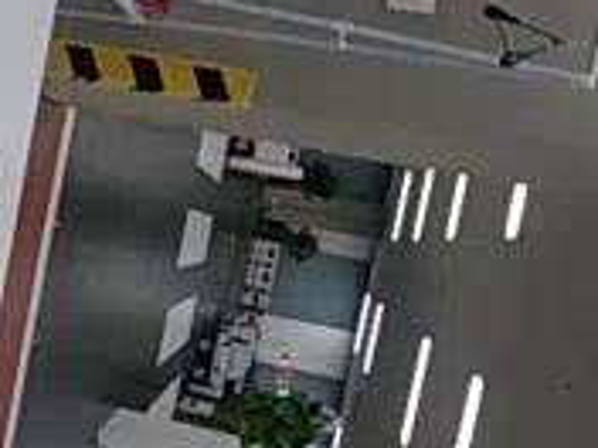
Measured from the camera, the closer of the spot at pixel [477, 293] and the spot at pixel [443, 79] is the spot at pixel [443, 79].
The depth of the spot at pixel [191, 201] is 6.72 m.
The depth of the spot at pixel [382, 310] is 12.29 m.
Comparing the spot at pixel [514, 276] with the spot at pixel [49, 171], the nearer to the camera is the spot at pixel [49, 171].
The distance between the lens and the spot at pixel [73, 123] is 3.02 m.
